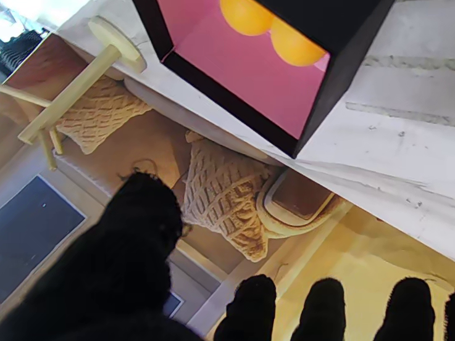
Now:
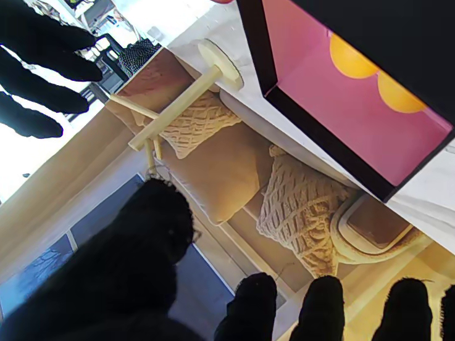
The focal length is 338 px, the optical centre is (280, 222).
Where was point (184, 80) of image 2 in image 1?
[79, 68]
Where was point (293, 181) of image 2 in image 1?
[214, 165]
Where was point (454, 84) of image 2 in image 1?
[328, 15]
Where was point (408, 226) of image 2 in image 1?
[329, 194]
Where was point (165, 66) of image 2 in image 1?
[55, 54]
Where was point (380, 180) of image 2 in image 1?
[284, 136]
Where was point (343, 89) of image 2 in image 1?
[242, 52]
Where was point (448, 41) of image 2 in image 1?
out of view
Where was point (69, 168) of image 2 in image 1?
out of view
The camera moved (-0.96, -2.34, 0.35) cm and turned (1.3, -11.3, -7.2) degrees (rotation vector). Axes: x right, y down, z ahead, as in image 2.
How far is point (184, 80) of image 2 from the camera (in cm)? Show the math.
In image 1: (79, 68)
Lens distortion: small
Corrected for the turn = (79, 68) rotated by (-1.3, 11.3, 7.2) degrees = (180, 72)
Parallax in y = 72 - 80 = -8 px, too small to triangulate
Depth by eye ≈ 92.2 cm
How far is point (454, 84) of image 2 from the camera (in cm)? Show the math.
In image 1: (328, 15)
Lens distortion: small
Corrected for the turn = (328, 15) rotated by (-1.3, 11.3, 7.2) degrees = (424, 26)
Parallax in y = 26 - 84 = -58 px
Pixels from centre = 26 - 222 = -196 px
Depth = (focal length · move down - pixels from centre · move ahead) / parallax = (338 · (-2.34) - (-196) · 0.35) / (-58) = (-790.92 - (-68.6)) / (-58) = -722.32 / (-58) = 12.5 cm
